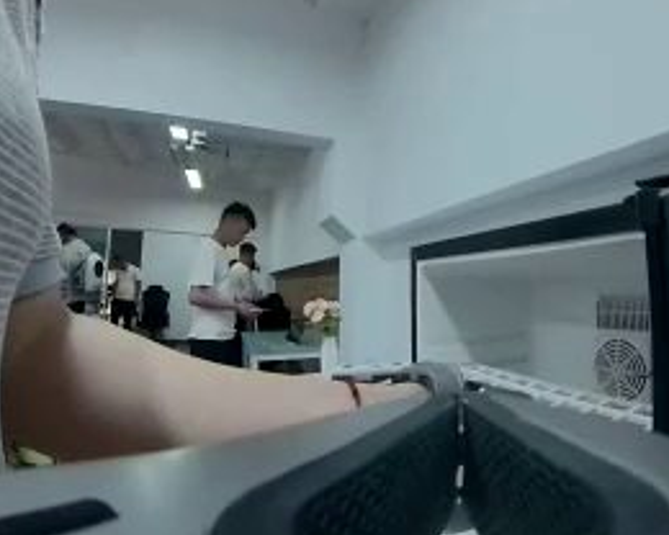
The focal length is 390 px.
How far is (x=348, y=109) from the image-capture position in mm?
2453

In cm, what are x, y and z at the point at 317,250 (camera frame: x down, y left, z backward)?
(-13.1, 13.7, -319.3)

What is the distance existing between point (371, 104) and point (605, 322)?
206.9 cm

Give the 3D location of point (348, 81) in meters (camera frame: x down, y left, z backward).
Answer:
(-1.234, -0.048, -2.445)

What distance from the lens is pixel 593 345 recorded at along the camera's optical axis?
0.458 metres

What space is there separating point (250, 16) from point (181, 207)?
2707 mm

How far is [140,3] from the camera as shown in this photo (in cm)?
206.9

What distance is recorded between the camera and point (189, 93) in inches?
86.41

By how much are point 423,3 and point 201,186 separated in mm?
3461

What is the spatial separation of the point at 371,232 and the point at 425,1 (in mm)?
1261

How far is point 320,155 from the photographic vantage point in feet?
8.790

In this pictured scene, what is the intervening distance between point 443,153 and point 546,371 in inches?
44.07

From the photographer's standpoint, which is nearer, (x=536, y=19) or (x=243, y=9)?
(x=536, y=19)

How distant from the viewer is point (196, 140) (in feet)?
13.428

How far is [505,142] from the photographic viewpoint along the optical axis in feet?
3.575

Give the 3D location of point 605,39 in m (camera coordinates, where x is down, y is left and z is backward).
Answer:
(-0.551, -0.629, -0.679)

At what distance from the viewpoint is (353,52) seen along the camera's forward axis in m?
2.452

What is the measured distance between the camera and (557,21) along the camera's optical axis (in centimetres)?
82.9

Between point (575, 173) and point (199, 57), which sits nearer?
point (575, 173)

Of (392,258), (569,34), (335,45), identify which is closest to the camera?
(569,34)

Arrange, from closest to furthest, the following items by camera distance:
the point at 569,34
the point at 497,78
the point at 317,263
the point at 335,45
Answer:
1. the point at 569,34
2. the point at 497,78
3. the point at 335,45
4. the point at 317,263

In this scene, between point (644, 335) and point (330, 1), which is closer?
point (644, 335)

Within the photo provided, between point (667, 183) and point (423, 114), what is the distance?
63.75 inches
